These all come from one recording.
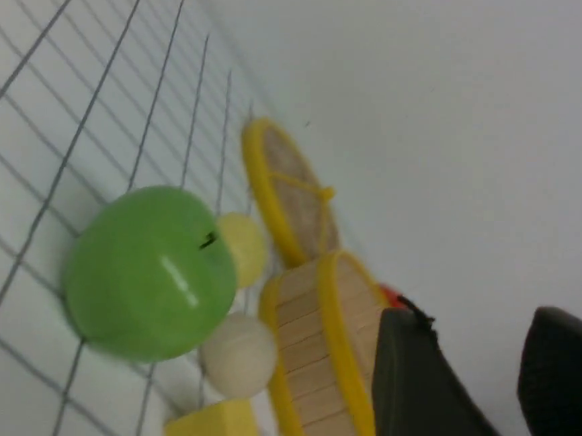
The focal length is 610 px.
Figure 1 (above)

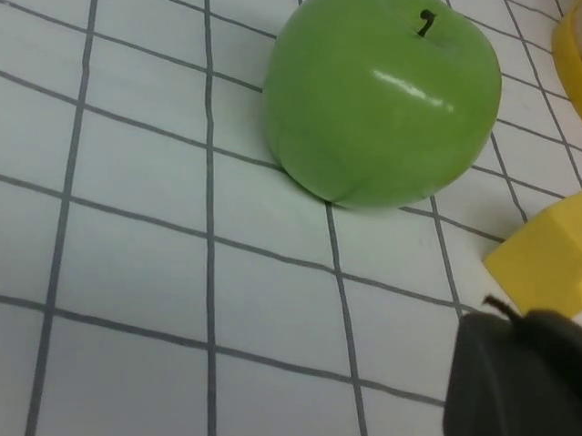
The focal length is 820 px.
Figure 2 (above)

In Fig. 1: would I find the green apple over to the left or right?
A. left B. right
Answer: A. left
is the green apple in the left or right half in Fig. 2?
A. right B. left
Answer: A. right
